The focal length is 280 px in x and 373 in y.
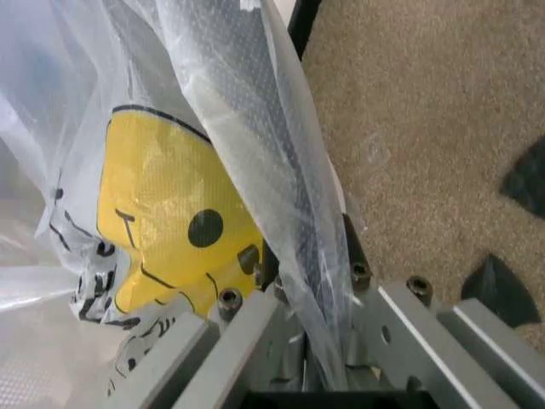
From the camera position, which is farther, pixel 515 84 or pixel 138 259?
pixel 515 84

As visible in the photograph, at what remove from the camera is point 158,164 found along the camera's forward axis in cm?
11.9

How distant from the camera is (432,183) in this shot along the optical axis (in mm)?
376

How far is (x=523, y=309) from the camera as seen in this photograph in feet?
0.965

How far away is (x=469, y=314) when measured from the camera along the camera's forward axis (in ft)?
0.238

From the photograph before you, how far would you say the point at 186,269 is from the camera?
131 millimetres

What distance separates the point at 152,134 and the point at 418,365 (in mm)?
113

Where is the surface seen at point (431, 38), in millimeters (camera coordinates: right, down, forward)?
(222, -173, 377)

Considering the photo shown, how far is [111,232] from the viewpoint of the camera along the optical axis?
0.127 m

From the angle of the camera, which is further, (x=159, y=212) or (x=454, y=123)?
(x=454, y=123)

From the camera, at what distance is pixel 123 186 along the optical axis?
0.399ft

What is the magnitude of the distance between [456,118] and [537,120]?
0.257 feet

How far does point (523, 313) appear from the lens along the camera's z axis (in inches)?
11.56

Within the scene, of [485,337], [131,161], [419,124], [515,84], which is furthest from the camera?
[419,124]

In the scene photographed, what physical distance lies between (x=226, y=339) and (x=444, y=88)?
1.350 feet

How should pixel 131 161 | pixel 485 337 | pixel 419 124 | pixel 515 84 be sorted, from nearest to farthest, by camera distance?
pixel 485 337
pixel 131 161
pixel 515 84
pixel 419 124

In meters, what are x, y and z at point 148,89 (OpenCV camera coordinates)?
(-0.051, -0.037, 0.116)

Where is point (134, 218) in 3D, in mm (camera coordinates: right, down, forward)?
(-61, 4, 123)

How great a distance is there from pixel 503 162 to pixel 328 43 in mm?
295

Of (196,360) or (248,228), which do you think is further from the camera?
(248,228)

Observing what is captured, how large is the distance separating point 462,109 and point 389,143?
3.77 inches

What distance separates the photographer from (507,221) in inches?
12.24

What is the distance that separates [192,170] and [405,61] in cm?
39.2
